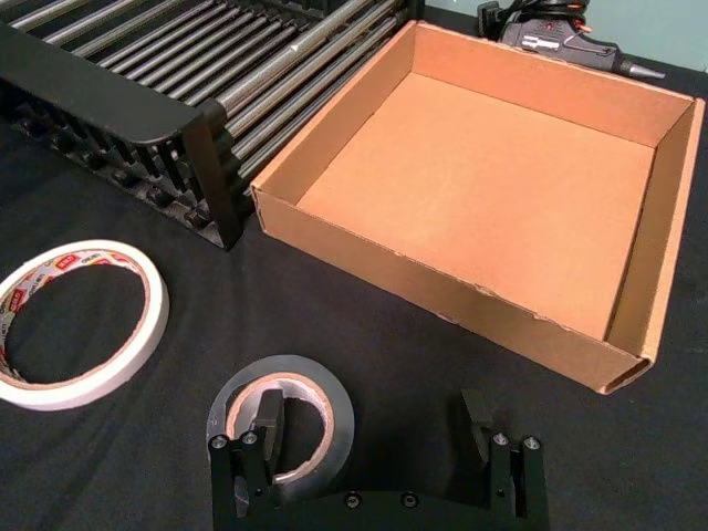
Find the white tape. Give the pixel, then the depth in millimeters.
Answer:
[77,321], 229 millimeters

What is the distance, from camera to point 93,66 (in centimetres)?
20.7

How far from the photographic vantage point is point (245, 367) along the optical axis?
19.7cm

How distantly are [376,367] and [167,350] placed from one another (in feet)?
0.347

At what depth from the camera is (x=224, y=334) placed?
22.3 centimetres

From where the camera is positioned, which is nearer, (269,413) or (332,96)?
(269,413)

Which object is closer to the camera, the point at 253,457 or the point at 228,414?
the point at 253,457

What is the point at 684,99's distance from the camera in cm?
27.1

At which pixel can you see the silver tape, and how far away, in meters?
(282,382), 0.193 meters

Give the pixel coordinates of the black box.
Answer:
(123, 105)

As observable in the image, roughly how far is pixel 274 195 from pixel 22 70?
5.23 inches

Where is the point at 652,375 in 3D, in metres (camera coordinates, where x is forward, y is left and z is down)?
(0.209, -0.143, 0.050)

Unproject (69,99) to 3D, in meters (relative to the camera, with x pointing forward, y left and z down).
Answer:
(0.194, 0.129, -0.078)

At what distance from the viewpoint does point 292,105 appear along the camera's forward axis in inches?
10.06

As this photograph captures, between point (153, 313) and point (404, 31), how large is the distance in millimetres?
258

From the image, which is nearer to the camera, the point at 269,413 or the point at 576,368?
the point at 269,413

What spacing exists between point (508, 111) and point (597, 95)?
0.195ft

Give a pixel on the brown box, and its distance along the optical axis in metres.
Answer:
(443,292), 0.208 metres

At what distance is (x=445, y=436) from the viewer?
0.634ft

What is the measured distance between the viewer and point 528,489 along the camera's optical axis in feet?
0.465

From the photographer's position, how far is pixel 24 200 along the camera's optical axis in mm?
281
